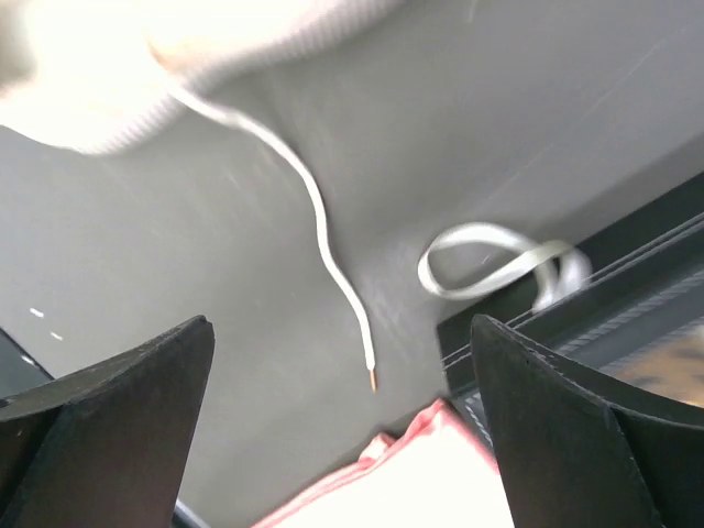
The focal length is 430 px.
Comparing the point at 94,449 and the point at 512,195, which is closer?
the point at 94,449

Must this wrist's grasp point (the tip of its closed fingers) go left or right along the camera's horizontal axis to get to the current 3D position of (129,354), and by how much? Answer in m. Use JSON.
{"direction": "left", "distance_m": 0.051}

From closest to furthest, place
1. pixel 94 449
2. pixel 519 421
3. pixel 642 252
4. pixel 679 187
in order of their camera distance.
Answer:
pixel 94 449 → pixel 519 421 → pixel 642 252 → pixel 679 187

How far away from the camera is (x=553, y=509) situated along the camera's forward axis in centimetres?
9.1

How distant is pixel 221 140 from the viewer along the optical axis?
10.26 inches

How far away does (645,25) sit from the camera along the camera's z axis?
225 millimetres

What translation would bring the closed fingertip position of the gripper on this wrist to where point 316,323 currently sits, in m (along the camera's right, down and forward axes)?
(-0.020, 0.018, 0.142)

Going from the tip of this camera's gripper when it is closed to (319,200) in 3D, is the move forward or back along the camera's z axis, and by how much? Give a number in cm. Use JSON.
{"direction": "forward", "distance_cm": 11.6}

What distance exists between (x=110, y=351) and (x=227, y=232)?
131 mm

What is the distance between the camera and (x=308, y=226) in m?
0.272

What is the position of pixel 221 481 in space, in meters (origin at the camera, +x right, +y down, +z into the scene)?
(-0.103, 0.169, 0.338)

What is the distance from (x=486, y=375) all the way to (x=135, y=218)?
0.243 metres

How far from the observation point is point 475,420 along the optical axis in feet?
0.706

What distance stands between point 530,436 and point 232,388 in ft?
0.823

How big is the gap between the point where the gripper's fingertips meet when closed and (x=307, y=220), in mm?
134

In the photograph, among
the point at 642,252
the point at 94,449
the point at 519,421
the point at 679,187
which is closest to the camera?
the point at 94,449

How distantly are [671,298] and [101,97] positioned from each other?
275mm

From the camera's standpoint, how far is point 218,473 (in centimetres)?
33.6

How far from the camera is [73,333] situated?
30.9cm

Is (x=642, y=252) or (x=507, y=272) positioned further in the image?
(x=507, y=272)

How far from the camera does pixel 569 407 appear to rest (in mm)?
85

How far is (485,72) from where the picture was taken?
23.8cm

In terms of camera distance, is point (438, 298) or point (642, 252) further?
point (438, 298)

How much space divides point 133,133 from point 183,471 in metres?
0.200

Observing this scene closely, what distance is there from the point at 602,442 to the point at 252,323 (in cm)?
24.8

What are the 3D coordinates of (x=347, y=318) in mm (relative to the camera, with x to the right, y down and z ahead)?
(-3, 34, 288)

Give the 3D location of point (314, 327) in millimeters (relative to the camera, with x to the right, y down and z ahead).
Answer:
(-26, 40, 292)
